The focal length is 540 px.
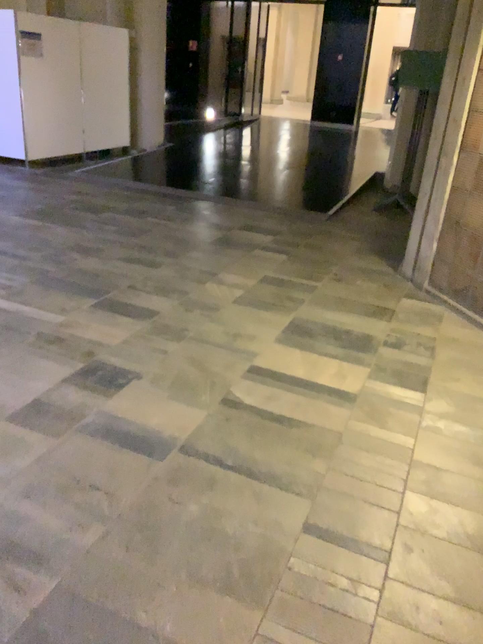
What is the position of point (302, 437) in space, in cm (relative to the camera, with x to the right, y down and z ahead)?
(27, 55, 240)

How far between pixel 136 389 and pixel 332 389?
1.00m

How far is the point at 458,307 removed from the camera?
3846 mm

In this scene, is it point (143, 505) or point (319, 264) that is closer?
point (143, 505)

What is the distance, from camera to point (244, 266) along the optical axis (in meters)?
4.41

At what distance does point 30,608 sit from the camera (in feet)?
5.11

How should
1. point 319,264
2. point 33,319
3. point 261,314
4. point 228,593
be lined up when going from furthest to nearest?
point 319,264 > point 261,314 > point 33,319 > point 228,593

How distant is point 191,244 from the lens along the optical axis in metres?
4.88

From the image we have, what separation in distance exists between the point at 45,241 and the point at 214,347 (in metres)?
2.35

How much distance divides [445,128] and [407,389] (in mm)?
2048

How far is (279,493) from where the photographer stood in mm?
2072

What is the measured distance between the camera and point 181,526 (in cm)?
188

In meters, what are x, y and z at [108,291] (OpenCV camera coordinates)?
(-0.92, -0.16, 3.75)

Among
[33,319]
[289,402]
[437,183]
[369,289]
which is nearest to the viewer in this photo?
[289,402]

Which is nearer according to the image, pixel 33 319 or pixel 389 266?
pixel 33 319

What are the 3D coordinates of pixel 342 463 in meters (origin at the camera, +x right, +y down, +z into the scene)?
(0.43, 0.62, 2.26)

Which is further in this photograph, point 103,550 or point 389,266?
point 389,266

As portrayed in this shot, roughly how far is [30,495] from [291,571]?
3.15ft

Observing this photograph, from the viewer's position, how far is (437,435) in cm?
249

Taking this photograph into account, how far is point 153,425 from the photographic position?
240 cm

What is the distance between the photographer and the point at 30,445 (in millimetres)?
2205

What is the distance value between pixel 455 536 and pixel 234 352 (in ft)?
4.98

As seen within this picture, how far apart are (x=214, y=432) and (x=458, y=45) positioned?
3.16 m
